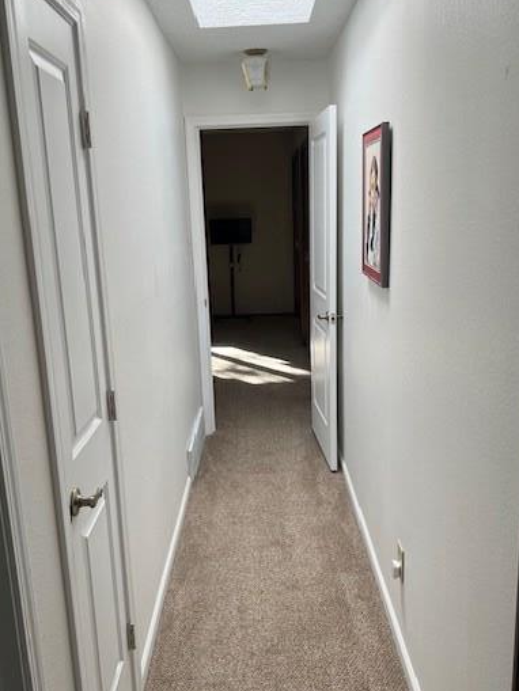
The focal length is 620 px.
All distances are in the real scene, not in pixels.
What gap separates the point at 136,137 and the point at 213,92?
1.70 meters

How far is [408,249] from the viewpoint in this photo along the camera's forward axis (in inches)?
76.6

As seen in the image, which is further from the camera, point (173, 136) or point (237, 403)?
point (237, 403)

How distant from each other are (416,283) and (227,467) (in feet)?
7.51

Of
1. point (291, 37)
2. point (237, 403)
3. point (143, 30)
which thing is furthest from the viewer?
point (237, 403)

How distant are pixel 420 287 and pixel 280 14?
190cm

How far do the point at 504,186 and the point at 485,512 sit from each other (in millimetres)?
665

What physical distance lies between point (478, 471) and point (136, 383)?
125cm

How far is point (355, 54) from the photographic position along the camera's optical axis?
2811mm

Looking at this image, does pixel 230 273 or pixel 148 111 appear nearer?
pixel 148 111

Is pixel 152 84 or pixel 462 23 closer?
pixel 462 23

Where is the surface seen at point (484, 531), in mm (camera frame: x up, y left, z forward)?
(-396, -478, 1316)

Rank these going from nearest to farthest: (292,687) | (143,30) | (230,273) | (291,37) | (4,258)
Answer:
(4,258) → (292,687) → (143,30) → (291,37) → (230,273)

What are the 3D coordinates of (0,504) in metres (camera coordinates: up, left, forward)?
(-0.27, 0.45, 1.06)

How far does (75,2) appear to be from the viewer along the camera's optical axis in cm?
159

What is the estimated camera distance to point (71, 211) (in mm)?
1540

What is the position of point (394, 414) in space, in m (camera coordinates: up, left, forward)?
(-0.25, -0.49, 2.22)

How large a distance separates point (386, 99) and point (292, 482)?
7.18 ft

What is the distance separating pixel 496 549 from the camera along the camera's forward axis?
1.25 meters

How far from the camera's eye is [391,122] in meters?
2.11

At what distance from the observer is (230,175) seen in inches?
325

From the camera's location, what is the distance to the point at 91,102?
1748 mm

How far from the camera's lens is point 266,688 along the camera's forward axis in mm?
2056
